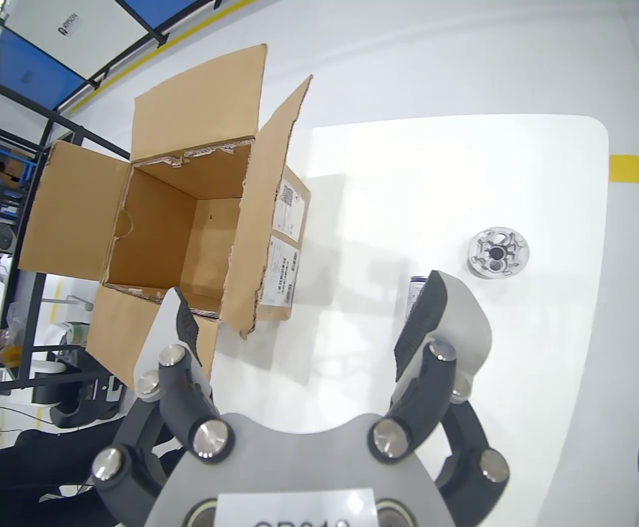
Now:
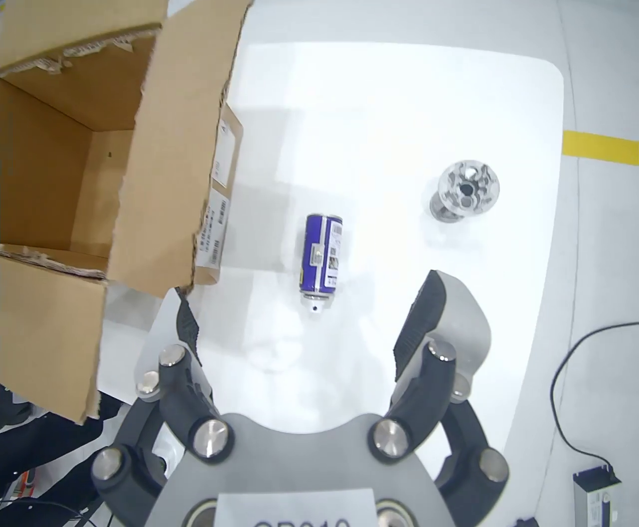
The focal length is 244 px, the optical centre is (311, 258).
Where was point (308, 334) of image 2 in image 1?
[366, 370]
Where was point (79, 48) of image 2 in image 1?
[195, 151]
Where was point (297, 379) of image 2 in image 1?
[356, 411]
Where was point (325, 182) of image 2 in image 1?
[378, 235]
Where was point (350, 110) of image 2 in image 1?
[399, 171]
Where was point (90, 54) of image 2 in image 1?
[203, 155]
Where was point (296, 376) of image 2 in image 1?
[355, 408]
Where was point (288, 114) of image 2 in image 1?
[346, 179]
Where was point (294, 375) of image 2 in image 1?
[354, 407]
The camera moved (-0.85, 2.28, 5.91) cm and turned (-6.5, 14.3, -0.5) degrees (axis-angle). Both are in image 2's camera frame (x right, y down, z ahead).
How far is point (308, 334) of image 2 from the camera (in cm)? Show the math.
In image 1: (366, 370)
Lens distortion: small
With the camera's turn undone = (366, 370) rotated by (6.5, -14.3, 0.5) degrees = (302, 336)
Shift in x = 302 − 308 = -6 px, too small to triangulate
Depth ≈ 31.1 cm
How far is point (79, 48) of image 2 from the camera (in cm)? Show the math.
In image 1: (195, 151)
Lens distortion: too large to triangulate
Depth ≈ 22.1 cm
